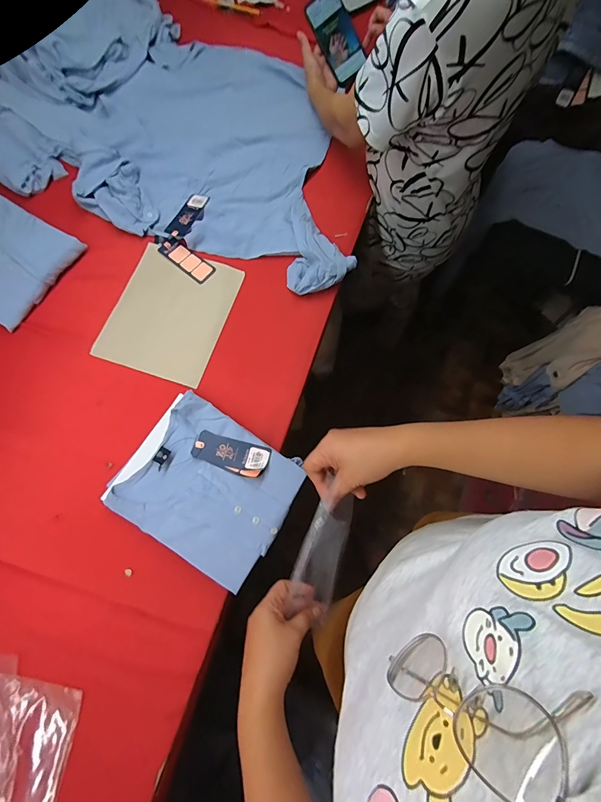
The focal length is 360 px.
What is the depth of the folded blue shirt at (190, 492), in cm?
57.5
